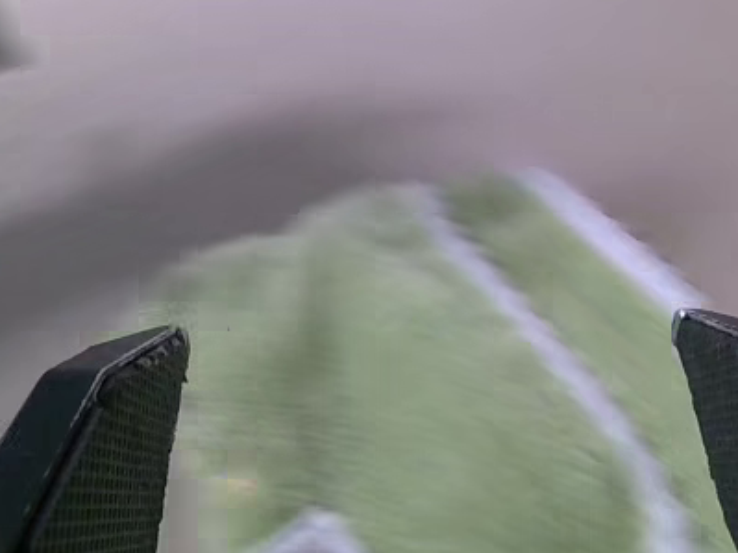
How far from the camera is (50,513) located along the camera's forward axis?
0.198ft

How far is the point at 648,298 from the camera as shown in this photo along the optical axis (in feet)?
0.70

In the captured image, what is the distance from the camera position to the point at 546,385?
0.634 feet

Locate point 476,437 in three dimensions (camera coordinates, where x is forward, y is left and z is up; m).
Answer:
(0.184, -0.027, -0.041)

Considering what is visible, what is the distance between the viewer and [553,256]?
0.757ft

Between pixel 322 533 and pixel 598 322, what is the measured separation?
0.319ft

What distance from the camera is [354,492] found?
18.1 cm

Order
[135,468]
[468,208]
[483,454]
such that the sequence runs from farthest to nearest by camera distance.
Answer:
[468,208] → [483,454] → [135,468]

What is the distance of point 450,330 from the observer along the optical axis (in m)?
0.21

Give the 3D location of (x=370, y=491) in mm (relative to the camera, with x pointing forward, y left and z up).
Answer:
(180, -1, -53)

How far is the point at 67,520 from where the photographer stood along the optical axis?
0.206 feet

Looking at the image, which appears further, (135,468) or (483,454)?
(483,454)

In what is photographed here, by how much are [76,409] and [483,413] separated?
135 millimetres

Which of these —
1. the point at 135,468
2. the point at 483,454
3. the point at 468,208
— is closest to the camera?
the point at 135,468

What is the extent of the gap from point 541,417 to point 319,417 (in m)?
0.06

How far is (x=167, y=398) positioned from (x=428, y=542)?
95 millimetres

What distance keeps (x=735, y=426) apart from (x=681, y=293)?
13.6cm

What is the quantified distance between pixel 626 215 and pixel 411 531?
13.4 cm

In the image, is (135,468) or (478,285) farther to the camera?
(478,285)

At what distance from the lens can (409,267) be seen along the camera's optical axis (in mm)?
230

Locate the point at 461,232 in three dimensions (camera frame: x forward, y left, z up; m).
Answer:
(0.240, -0.030, 0.014)

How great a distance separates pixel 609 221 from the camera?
0.24 metres
